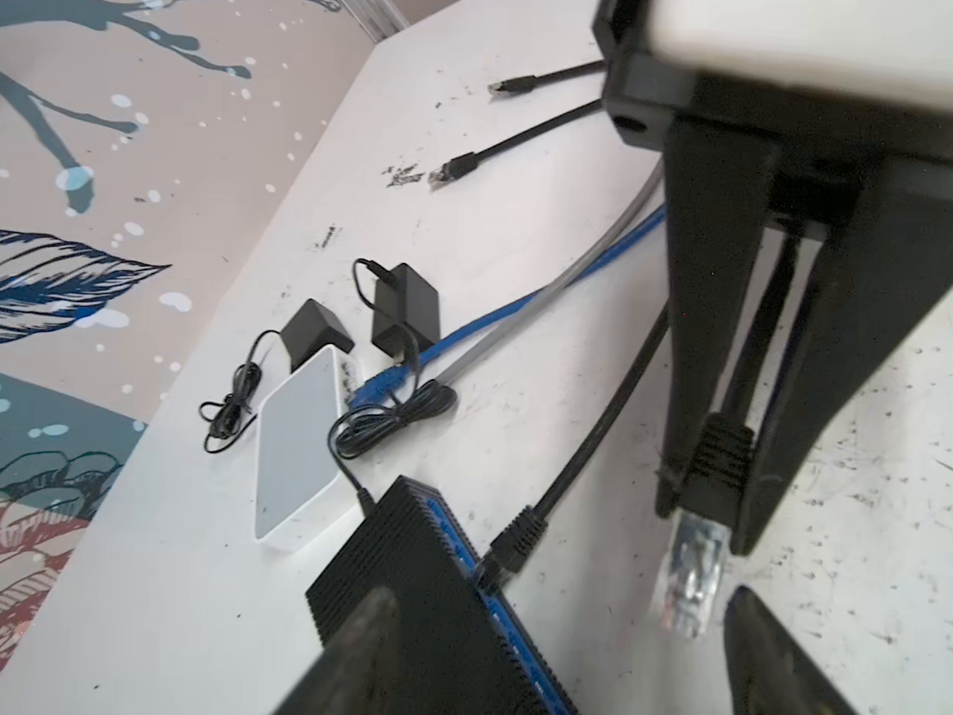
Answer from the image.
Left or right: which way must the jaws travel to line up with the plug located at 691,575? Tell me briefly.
Horizontally, the plug located at 691,575 is offset from the gripper to the right.

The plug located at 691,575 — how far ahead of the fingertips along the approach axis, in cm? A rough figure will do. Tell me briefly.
The approach-axis offset between the TCP and the plug located at 691,575 is 1 cm.

